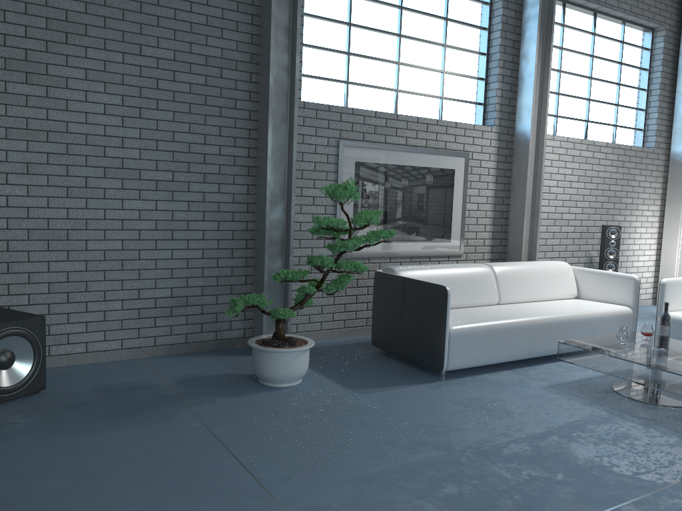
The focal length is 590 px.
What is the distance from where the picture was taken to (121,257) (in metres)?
4.20

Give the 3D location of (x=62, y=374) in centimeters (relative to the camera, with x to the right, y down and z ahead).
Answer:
(-183, 78, 389)

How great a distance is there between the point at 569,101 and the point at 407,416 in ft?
16.1

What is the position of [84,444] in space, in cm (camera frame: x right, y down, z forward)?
(-123, 91, 284)

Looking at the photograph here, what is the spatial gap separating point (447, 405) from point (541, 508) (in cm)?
119

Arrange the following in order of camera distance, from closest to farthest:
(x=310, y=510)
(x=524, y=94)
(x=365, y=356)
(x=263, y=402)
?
1. (x=310, y=510)
2. (x=263, y=402)
3. (x=365, y=356)
4. (x=524, y=94)

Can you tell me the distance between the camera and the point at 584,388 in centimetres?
403

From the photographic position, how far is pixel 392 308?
452 cm

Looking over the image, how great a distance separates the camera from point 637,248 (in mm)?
7438

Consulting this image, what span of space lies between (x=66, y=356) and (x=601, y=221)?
5881 mm

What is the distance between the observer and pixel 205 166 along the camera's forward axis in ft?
14.6

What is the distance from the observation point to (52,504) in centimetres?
229

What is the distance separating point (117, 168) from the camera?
162 inches

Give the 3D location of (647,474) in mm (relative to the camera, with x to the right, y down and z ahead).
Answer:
(1431, 1021, 2755)

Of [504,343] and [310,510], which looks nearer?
[310,510]

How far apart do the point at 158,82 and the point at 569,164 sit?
454 cm

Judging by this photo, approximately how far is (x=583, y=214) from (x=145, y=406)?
539 cm

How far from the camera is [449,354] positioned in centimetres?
407

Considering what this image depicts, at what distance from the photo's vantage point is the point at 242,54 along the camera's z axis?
4.51 m

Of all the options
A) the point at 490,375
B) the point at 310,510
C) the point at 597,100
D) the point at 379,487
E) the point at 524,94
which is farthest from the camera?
the point at 597,100

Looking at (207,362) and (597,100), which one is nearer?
(207,362)

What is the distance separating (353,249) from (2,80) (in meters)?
2.45

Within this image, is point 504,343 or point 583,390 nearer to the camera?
point 583,390
